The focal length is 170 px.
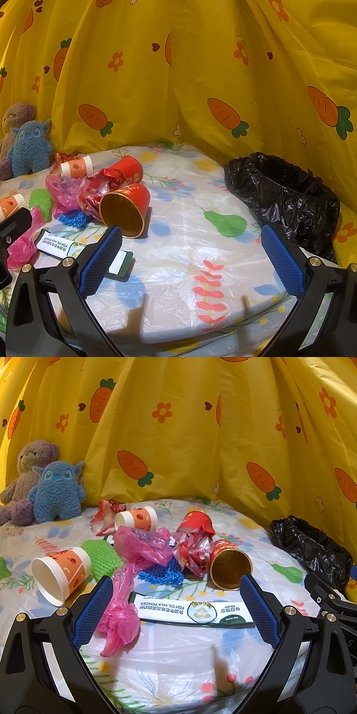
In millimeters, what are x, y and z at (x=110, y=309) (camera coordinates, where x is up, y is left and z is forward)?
(-138, 76, 130)

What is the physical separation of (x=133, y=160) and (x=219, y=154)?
0.353 metres

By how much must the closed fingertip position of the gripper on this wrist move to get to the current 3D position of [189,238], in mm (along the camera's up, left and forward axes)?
(-54, -6, 117)

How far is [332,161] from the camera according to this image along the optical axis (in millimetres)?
277

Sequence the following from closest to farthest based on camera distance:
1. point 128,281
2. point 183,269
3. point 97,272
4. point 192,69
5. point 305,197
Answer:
1. point 97,272
2. point 128,281
3. point 183,269
4. point 305,197
5. point 192,69

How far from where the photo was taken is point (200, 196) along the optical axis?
0.363 metres

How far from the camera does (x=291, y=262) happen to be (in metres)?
0.061

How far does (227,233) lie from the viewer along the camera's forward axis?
0.833ft

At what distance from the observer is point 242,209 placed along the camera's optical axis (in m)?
0.311

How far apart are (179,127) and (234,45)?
36.0cm

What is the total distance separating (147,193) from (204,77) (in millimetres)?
445

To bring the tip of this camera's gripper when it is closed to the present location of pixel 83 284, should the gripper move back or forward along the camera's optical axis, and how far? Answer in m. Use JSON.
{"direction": "back", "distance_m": 0.071}

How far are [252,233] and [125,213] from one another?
211mm

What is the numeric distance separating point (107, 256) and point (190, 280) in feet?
0.426

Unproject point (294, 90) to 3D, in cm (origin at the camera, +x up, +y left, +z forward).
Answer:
(24.8, -31.7, 33.9)

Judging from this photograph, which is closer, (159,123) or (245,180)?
(245,180)

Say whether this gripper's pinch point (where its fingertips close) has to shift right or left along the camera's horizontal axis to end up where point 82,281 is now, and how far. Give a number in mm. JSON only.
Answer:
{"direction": "left", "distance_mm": 55}

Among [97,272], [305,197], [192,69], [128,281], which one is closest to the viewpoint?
[97,272]

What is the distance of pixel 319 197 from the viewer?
0.814 feet

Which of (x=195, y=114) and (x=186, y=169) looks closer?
(x=186, y=169)

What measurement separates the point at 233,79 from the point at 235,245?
47.2cm

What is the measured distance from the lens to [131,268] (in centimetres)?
18.8

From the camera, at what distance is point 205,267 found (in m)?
0.194

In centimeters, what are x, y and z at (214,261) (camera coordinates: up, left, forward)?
(-11.0, -4.6, 20.4)

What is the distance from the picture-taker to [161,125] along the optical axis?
1.905ft

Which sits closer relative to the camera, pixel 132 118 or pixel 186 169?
pixel 186 169

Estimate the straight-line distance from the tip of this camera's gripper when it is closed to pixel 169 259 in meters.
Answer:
0.108
